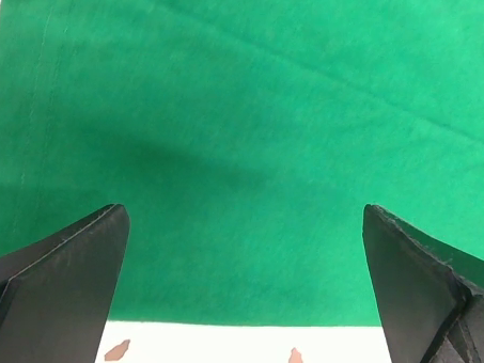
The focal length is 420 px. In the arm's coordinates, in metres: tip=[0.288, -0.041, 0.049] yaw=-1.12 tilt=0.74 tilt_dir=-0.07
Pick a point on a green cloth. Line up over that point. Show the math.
Green cloth: at (246, 65)
Where the gripper would land: (210, 182)
Gap right in the image ≈ 0.017 m
Gap up in the image ≈ 0.051 m
Image right, in the arm's axes = (cos(yaw), sin(yaw)) = (cos(-1.12), sin(-1.12)) = (0.436, -0.900)
Image up, in the arm's axes = (-sin(yaw), cos(yaw)) = (0.900, 0.436)
Move = gap right × image right + gap up × image up = 0.017 × (0.436, -0.900) + 0.051 × (0.900, 0.436) = (0.053, 0.007) m
New position = tip + move = (0.288, -0.041) + (0.053, 0.007) = (0.341, -0.034) m
Distance to move = √(0.053² + 0.007²) = 0.053 m
Already lined up (within 0.02 m)? 0.053 ≥ 0.02, so no
